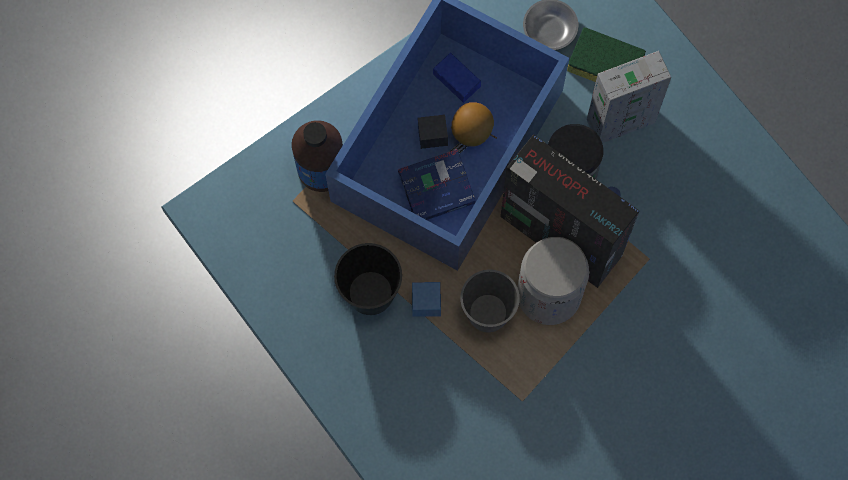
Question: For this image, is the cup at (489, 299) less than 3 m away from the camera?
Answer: yep

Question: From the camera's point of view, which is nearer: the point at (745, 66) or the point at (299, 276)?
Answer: The point at (299, 276) is closest.

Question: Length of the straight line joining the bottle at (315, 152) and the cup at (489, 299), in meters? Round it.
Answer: 0.3 m

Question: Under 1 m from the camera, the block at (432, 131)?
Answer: nope

